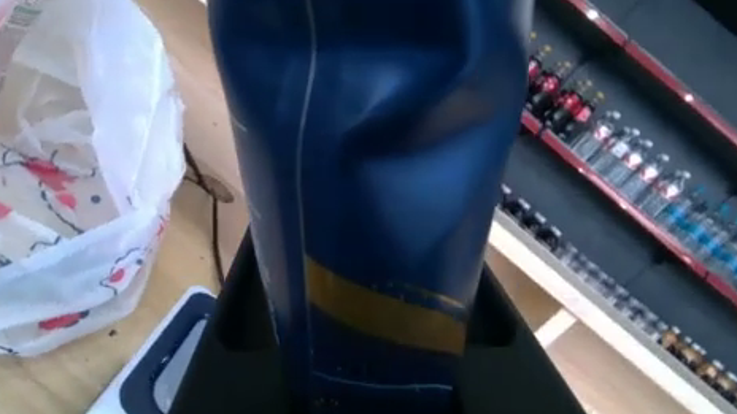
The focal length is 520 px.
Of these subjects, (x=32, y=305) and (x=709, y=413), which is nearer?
(x=32, y=305)

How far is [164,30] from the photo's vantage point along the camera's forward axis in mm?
569

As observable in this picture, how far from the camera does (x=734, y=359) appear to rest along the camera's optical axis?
7.533 feet

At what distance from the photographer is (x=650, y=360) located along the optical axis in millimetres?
496

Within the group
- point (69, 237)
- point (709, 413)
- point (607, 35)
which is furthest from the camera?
point (607, 35)

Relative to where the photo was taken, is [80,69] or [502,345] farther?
[80,69]

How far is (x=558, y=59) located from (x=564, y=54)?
0.03m

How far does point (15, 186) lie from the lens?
0.34 m

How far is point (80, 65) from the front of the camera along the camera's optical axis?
385 mm

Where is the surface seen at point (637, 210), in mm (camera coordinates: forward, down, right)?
(2094, 14, 1012)

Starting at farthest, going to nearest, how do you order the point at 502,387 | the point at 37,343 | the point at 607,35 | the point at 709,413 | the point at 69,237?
the point at 607,35 → the point at 709,413 → the point at 69,237 → the point at 37,343 → the point at 502,387

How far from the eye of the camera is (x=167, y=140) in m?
0.38

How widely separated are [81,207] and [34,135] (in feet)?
0.26

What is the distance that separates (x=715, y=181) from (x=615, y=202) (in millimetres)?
401

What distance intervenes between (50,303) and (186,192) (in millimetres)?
267

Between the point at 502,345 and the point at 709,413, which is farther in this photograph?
the point at 709,413

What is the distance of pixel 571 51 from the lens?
6.823 feet

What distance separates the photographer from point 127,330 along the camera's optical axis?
31.5 centimetres

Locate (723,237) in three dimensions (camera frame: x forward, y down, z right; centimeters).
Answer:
(211.7, 11.6, 133.2)

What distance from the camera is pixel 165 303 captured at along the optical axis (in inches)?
14.35

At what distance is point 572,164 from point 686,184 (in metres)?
0.45

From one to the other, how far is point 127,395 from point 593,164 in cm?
214.4

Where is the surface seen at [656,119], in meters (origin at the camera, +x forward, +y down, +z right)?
(2.112, -0.332, 1.089)
